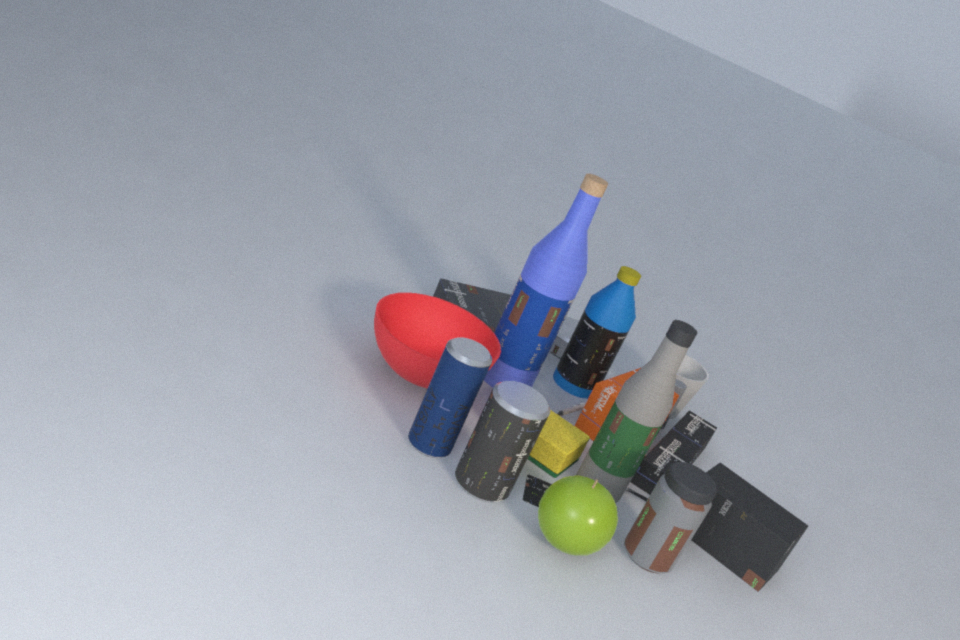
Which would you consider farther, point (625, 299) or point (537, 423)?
point (625, 299)

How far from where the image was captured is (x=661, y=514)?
1034mm

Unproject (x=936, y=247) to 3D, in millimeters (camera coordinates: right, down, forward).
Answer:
(1456, -231, 3125)

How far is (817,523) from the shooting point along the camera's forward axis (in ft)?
4.257

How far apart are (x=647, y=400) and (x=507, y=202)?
92.1cm

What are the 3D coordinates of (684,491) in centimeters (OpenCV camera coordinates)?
(21.2, 17.8, 101.7)

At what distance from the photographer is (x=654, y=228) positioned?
2.161m

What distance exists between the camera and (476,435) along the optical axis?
104.5cm

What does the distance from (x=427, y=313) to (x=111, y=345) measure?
16.05 inches

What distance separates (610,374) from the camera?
144.9cm

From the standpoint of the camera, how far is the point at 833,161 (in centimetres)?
379.6

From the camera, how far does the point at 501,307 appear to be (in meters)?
1.422

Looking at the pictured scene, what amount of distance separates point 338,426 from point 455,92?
5.296 ft

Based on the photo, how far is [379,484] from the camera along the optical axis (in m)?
1.021

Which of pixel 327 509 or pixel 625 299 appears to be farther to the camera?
pixel 625 299

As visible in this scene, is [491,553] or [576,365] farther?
[576,365]

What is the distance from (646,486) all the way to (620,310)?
23.7 cm
